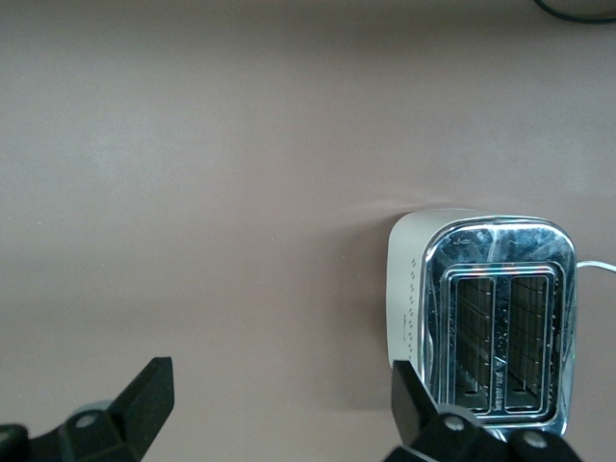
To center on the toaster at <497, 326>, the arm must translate right.
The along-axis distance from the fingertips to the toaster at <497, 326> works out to 18.7 centimetres.
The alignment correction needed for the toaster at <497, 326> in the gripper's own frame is 19.3 centimetres to the right and 5.3 centimetres down.
